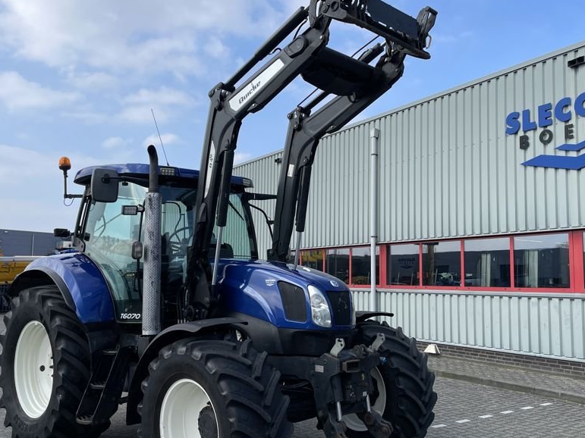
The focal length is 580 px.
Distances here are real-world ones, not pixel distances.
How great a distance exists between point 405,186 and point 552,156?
10.9 ft

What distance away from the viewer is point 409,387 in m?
4.53

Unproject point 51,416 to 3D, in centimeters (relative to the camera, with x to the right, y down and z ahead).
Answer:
(-195, 161, 476)

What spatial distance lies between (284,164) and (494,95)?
6240mm

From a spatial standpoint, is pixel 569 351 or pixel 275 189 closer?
pixel 569 351

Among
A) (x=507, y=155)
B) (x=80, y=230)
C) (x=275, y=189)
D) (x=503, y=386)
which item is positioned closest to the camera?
(x=80, y=230)

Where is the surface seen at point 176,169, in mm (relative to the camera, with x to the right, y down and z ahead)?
(-993, -425, 5027)

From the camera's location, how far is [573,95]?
345 inches

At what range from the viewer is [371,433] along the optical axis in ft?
13.5

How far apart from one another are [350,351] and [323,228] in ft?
32.5

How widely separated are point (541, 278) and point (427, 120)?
395cm

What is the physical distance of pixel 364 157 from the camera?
1287 cm

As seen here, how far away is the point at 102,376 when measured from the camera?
4930mm

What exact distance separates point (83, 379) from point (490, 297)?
7.13 meters

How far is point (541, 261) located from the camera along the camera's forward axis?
9.07 meters

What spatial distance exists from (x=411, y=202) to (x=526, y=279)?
9.84 feet

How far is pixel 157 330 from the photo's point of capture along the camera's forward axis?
4.47m

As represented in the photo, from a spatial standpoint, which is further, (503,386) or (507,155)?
(507,155)

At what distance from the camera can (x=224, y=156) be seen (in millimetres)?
4442

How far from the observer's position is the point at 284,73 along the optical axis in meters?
4.00

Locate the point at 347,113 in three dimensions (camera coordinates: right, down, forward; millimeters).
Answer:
(459, -875, 4784)

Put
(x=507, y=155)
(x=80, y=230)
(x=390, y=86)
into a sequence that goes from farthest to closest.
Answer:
(x=507, y=155), (x=80, y=230), (x=390, y=86)

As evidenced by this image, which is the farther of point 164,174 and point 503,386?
point 503,386
